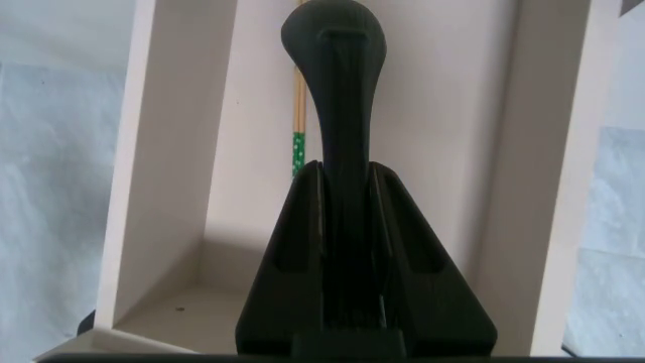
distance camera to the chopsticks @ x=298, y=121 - 0.401 metres
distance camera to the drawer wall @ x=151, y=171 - 0.310 metres
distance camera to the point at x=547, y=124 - 0.256 metres
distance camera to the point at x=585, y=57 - 0.222 metres
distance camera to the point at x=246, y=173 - 0.420 metres
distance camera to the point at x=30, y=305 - 0.957 metres
